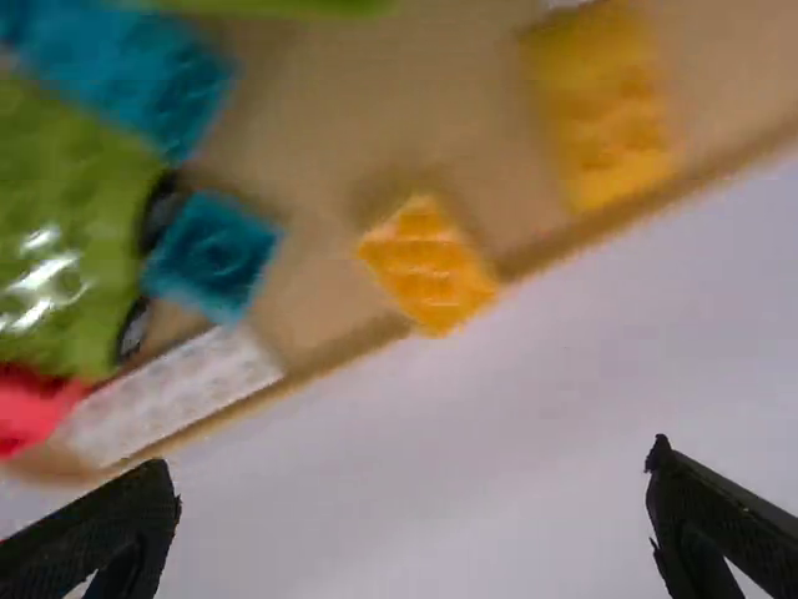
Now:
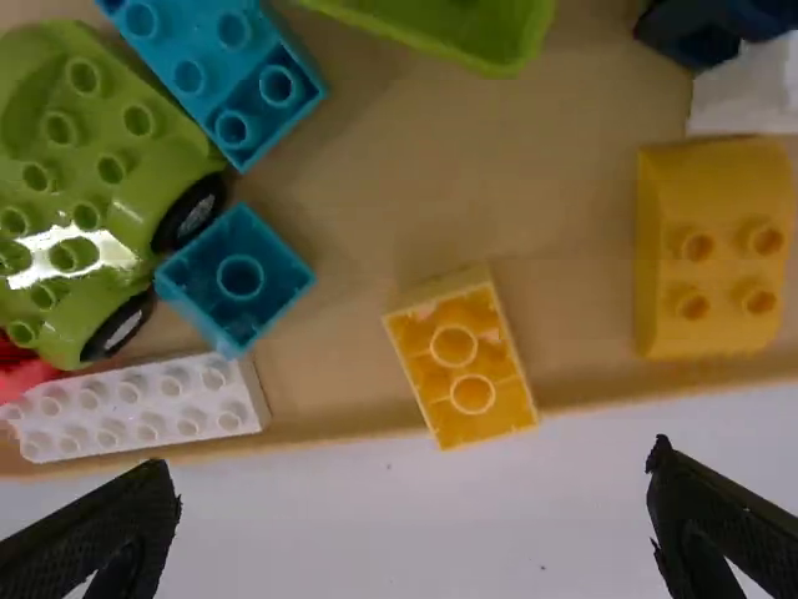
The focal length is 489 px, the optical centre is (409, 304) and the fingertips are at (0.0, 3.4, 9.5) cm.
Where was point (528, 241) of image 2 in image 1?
[453, 146]
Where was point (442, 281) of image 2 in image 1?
[391, 205]
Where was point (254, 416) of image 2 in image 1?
[271, 367]
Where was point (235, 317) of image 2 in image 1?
[228, 290]
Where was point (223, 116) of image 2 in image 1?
[158, 119]
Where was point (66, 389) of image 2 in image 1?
[106, 398]
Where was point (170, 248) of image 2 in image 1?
[148, 250]
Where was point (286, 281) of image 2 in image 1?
[260, 246]
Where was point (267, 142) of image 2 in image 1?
[202, 129]
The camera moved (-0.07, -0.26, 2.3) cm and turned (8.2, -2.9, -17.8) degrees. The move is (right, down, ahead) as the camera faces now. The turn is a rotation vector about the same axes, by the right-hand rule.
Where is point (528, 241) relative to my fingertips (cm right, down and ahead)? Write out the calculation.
Same point in image 1: (453, 146)
Lens distortion: small
With the camera's turn undone = (453, 146) rotated by (-8.2, 2.9, 17.8) degrees = (510, 242)
Disparity in x = 510 − 528 = -18 px
Pixels from centre = 510 − 409 = 101 px
Depth = (focal length × move right − pixels from centre × move ahead) / disparity = (489 × (-0.07) − 101 × 2.3) / (-18) = (-34.23 − 232.3) / (-18) = -266.53 / (-18) = 14.8 cm
Right of the camera = (x − centre x) × depth / focal length = (528 − 409) × 14.8 / 489 = 3.6 cm
Down from the camera = (y − centre y) × depth / focal length = (241 − 304) × 14.8 / 489 = -1.9 cm
From the fingertips = (right, down, depth) − fingertips = (3.6, -1.9, 14.8) − (0.0, 3.4, 9.5) = (3.6, -5.3, 5.3) cm
Would the fingertips close on that exact spot? no
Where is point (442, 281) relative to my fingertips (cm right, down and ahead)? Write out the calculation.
Same point in image 1: (391, 205)
Lens distortion: small
With the camera's turn undone = (391, 205) rotated by (-8.2, 2.9, 17.8) degrees = (435, 278)
Disparity in x = 435 − 442 = -7 px, too small to triangulate
Depth ≈ 14.8 cm
Right of the camera = (x − centre x) × depth / focal length = (442 − 409) × 14.8 / 489 = 1.0 cm
Down from the camera = (y − centre y) × depth / focal length = (281 − 304) × 14.8 / 489 = -0.7 cm
From the fingertips = (right, down, depth) − fingertips = (1.0, -0.7, 14.8) − (0.0, 3.4, 9.5) = (1.0, -4.1, 5.3) cm
Would the fingertips close on that exact spot? no
